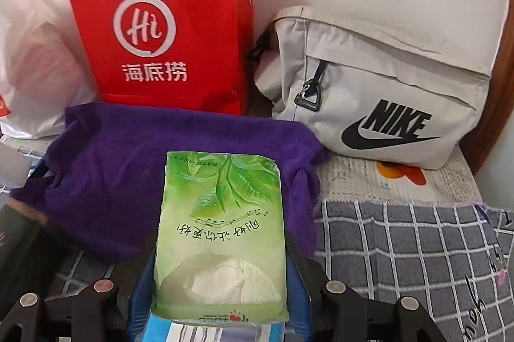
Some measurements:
- Is it untrue that the white pack at (8,162) is not left of the green tissue pack at (220,220)?
- Yes
- To keep a napkin apart from the white pack at (8,162), which side of the photo, left or right, should it be placed on?
- Right
- Would tapping the dark box at (2,253) from the left move it closer to the middle of the image?
- Yes
